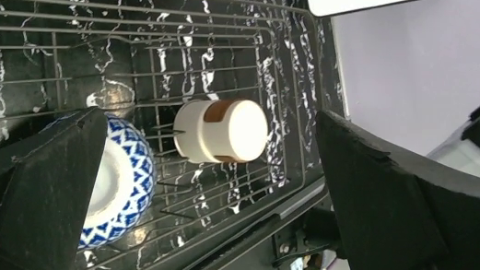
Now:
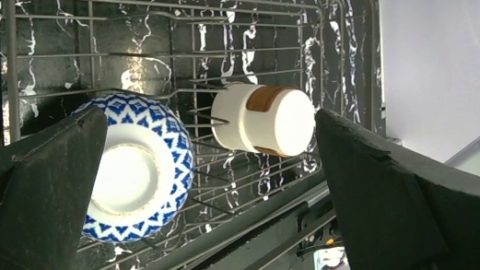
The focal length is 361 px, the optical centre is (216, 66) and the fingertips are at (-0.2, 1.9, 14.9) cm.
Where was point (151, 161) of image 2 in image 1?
[110, 165]
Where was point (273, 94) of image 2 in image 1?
[226, 105]
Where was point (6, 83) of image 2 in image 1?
out of view
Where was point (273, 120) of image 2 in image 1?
[227, 128]
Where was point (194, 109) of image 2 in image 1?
[157, 125]
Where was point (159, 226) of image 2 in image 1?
[123, 227]
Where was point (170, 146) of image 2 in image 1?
[129, 152]
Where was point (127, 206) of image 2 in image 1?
[91, 207]
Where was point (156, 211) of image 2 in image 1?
[118, 212]
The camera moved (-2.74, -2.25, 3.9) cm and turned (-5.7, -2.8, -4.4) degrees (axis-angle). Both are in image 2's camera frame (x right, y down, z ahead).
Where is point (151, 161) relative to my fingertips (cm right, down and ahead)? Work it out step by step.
In image 1: (110, 165)
Lens distortion: small
Corrected for the turn = (110, 165) rotated by (5.7, 2.8, 4.4) degrees = (125, 119)
Parallax in y = 119 − 161 = -42 px
Pixels from centre = 119 − 66 = 53 px
Depth = (focal length × move down − pixels from centre × move ahead) / parallax = (361 × (-2.25) − 53 × 3.9) / (-42) = (-812.25 − 206.7) / (-42) = -1018.95 / (-42) = 24.3 cm
Right of the camera = (x − centre x) × depth / focal length = (151 − 216) × 24.3 / 361 = -4.4 cm
Down from the camera = (y − centre y) × depth / focal length = (161 − 66) × 24.3 / 361 = 6.4 cm
From the fingertips = (right, down, depth) − fingertips = (-4.4, 6.4, 24.3) − (-0.2, 1.9, 14.9) = (-4.2, 4.5, 9.4) cm
Would the fingertips close on that exact spot? no
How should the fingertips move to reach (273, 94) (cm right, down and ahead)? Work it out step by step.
In image 1: (226, 105)
Lens distortion: small
Corrected for the turn = (226, 105) rotated by (5.7, 2.8, 4.4) degrees = (242, 70)
Parallax in x = 242 − 273 = -31 px
Pixels from centre = 242 − 216 = 26 px
Depth = (focal length × move right − pixels from centre × move ahead) / parallax = (361 × (-2.74) − 26 × 3.9) / (-31) = (-989.14 − 101.4) / (-31) = -1090.54 / (-31) = 35.2 cm
Right of the camera = (x − centre x) × depth / focal length = (273 − 216) × 35.2 / 361 = 5.6 cm
Down from the camera = (y − centre y) × depth / focal length = (94 − 66) × 35.2 / 361 = 2.7 cm
From the fingertips = (right, down, depth) − fingertips = (5.6, 2.7, 35.2) − (-0.2, 1.9, 14.9) = (5.8, 0.8, 20.3) cm
Would the fingertips close on that exact spot? no
